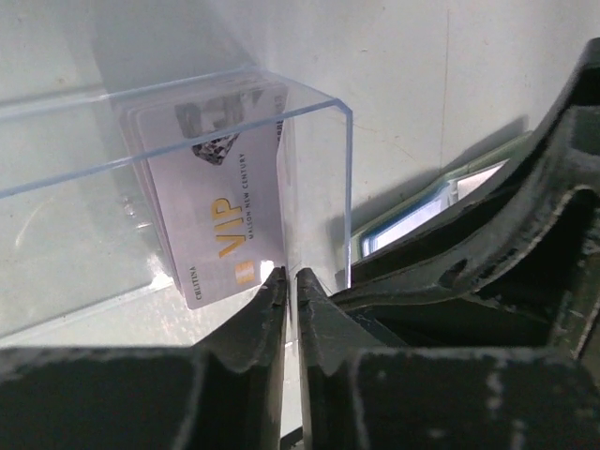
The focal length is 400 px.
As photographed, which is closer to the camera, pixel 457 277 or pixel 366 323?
pixel 457 277

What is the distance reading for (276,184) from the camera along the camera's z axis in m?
0.157

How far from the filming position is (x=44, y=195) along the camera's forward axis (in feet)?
0.492

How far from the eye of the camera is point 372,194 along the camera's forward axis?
0.235 m

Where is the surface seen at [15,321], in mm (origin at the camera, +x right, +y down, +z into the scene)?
(-121, 41, 168)

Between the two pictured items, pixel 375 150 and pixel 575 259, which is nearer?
pixel 575 259

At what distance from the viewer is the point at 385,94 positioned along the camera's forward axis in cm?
20.4

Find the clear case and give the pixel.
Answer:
(36, 244)

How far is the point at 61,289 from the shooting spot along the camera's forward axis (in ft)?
0.563

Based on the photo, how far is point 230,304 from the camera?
222 mm

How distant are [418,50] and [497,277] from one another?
152 millimetres

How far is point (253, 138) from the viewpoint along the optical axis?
0.142 m

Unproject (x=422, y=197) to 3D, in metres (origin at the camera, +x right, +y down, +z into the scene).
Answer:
(0.076, -0.017, 0.251)

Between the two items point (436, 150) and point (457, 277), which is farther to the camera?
point (436, 150)

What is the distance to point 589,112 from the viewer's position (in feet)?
0.238

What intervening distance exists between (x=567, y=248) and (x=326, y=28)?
137 millimetres

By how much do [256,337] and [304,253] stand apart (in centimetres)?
14.9

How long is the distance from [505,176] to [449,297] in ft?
0.128
